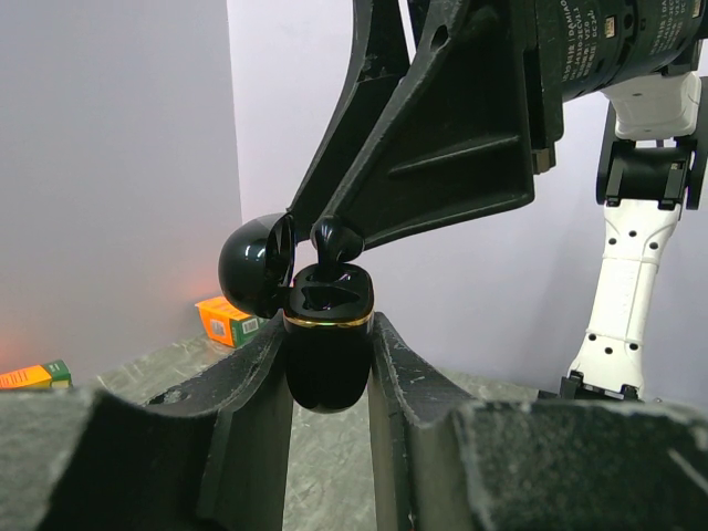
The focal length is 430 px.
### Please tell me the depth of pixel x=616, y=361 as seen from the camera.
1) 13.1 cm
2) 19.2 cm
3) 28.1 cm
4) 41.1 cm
4

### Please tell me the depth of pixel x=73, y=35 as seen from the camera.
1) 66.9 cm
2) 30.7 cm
1

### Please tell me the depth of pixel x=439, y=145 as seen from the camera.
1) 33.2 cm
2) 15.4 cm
2

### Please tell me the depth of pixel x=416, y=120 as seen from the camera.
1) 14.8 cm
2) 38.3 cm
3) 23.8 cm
1

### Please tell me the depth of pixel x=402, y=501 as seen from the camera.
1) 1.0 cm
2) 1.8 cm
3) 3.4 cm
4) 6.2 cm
4

